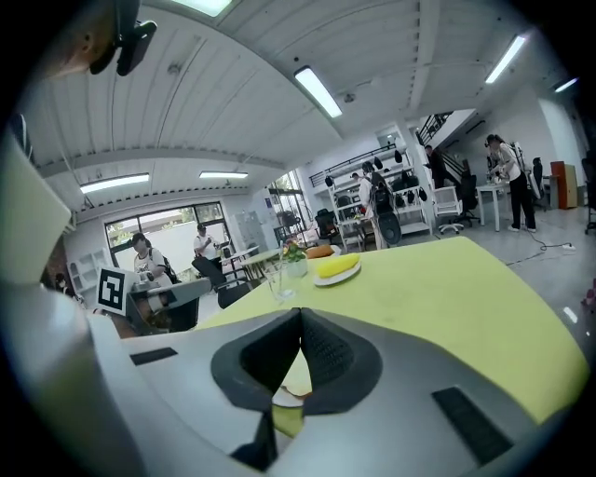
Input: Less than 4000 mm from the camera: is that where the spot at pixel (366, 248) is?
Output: yes
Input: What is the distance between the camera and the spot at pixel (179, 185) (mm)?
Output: approximately 2829 mm
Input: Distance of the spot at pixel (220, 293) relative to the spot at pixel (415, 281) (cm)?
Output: approximately 163.6 cm
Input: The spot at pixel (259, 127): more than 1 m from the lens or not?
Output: yes
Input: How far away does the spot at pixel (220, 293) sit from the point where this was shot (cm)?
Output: approximately 133.7 cm
